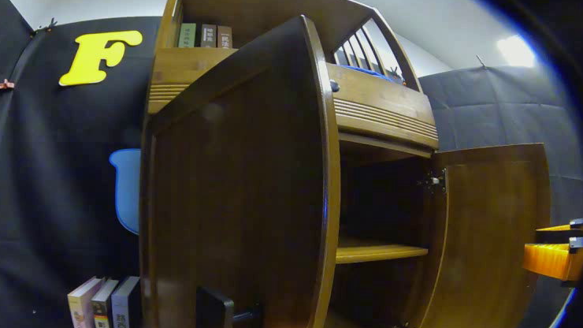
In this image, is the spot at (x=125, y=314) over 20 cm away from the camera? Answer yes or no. Yes.
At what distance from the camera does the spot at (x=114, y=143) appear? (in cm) 65.2 cm, roughly.
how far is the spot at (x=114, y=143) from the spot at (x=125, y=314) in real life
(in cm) It comes to 58.8 cm.
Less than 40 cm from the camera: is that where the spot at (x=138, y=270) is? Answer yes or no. No.
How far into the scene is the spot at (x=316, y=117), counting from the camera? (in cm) Looks like 12.3 cm.
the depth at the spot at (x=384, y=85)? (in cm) 48.2 cm or so.
